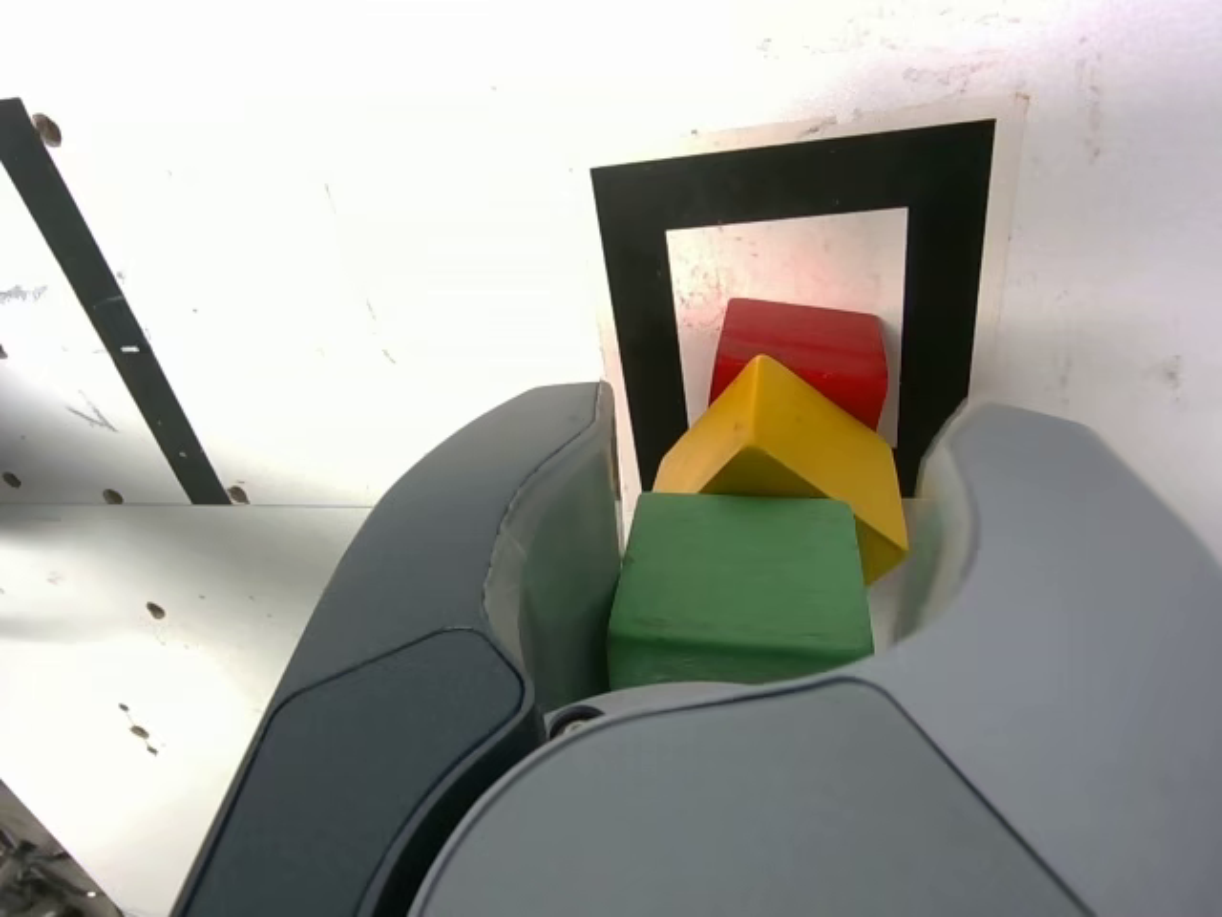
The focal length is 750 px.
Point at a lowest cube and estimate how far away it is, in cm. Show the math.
Location: (806, 356)
Edge pixels: (719, 346), (888, 374)
Apparent span = sqrt((888 - 719)**2 + (374 - 346)**2) = 171 px
Actual span ~ 4.0 cm
Depth = focal length * actual span / apparent span = 750 * 4.0 / 171 = 17.5 cm
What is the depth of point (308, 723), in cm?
6.8
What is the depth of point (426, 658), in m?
0.072
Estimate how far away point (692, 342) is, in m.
0.217
